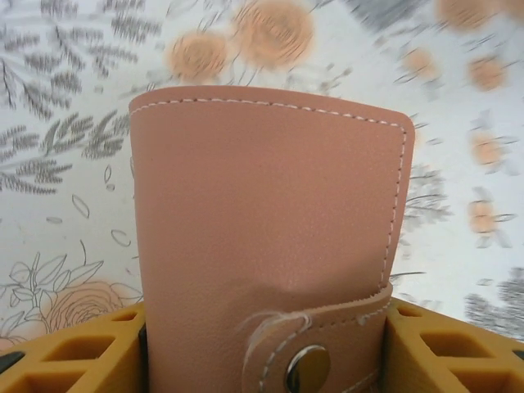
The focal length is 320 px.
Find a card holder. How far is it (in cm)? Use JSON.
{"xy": [262, 221], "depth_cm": 6.4}
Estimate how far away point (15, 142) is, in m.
0.16
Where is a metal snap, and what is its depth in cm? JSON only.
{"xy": [307, 368], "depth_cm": 6.3}
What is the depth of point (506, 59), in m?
0.17
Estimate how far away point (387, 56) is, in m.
0.17
